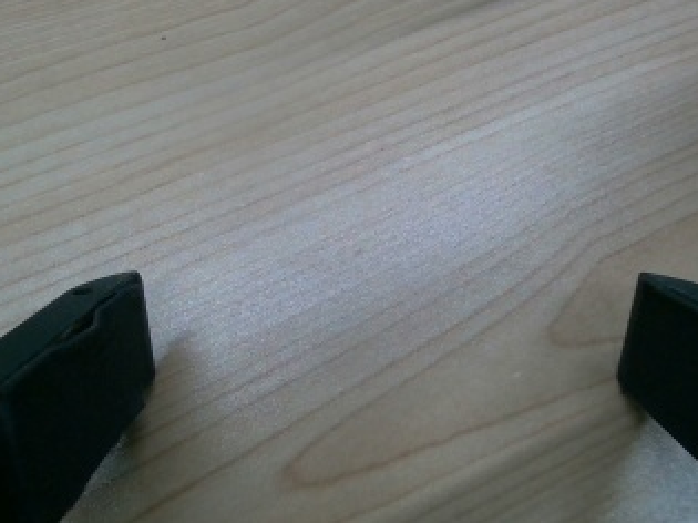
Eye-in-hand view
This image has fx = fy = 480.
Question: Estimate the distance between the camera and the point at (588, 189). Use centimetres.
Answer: 12.0 cm

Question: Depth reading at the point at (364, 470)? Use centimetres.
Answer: 9.1 cm

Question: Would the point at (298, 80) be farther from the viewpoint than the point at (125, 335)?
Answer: yes

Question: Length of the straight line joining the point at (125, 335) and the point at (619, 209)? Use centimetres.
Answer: 11.2 cm

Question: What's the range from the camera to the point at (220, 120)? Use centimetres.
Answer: 12.5 cm

